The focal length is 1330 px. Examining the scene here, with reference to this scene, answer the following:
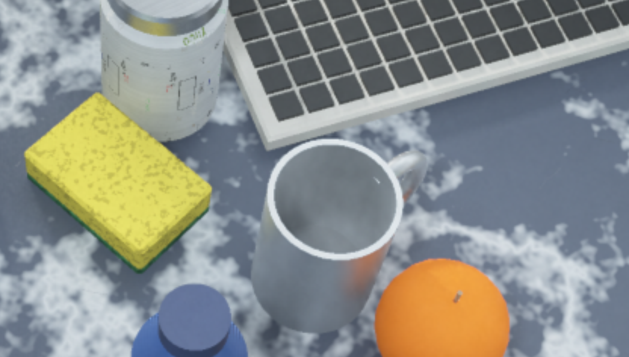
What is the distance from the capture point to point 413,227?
75.3 cm

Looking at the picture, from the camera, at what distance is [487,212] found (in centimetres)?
76.4

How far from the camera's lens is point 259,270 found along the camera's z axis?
69.5 centimetres

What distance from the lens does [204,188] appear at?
28.23 inches

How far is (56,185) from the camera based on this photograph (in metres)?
0.710

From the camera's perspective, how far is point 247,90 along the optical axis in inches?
30.26

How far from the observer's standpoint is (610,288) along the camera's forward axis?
0.751 m

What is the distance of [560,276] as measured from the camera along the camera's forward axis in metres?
0.750
